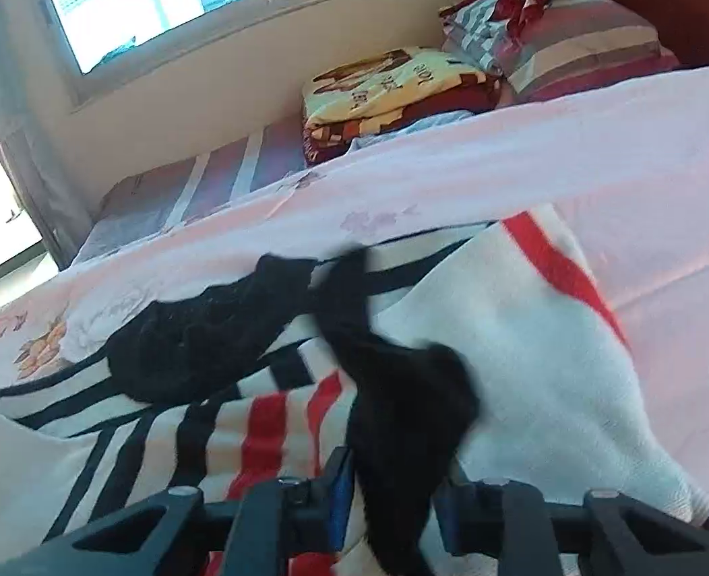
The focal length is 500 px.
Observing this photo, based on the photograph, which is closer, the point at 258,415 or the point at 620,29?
the point at 258,415

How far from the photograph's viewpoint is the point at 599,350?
0.182 m

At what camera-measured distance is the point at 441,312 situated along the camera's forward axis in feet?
0.766

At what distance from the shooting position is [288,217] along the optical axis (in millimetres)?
393

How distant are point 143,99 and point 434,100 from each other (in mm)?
1124

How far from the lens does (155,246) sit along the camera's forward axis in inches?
17.32

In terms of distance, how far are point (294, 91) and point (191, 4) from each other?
620 mm

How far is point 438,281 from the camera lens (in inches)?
9.80

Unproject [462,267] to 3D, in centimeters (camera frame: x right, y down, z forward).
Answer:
(5.3, -1.0, 24.5)

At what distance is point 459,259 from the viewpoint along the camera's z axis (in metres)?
0.250

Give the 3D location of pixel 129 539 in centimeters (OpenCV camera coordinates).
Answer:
(-4.1, 4.3, 7.4)

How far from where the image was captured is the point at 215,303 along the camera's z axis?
32.1cm

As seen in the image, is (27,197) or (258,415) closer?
(258,415)

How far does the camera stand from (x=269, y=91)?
1687 mm

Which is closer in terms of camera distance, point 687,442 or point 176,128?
point 687,442

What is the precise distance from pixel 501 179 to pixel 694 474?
249 millimetres

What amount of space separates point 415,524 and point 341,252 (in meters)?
0.216

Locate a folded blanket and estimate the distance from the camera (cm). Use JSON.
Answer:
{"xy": [392, 86], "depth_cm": 120.6}
